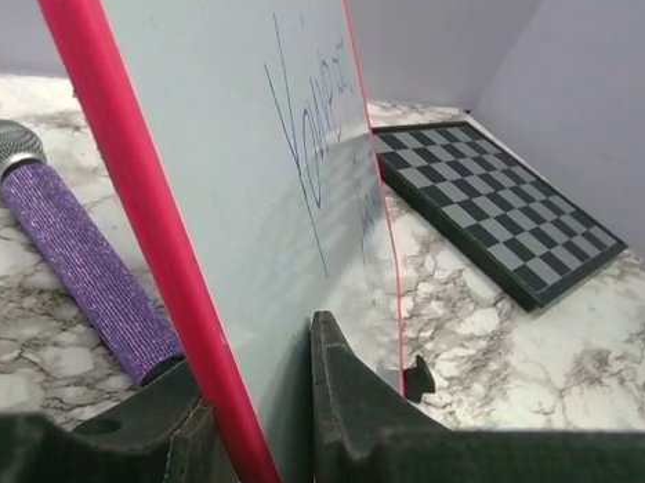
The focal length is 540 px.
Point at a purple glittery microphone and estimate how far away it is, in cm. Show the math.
Position in the image: (7, 152)
Edge pixels: (50, 264), (99, 230)
Size in pixels = sqrt((99 - 50)^2 + (264 - 230)^2) = 60 px
Real size ≈ 3.7 cm
Depth = focal length * real size / size in pixels = 540 * 3.7 / 60 = 33.3 cm
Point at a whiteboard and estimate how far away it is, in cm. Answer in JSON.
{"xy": [228, 21], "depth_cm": 11.9}
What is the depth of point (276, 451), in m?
0.102
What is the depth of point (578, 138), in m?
0.907
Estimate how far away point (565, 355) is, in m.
0.539
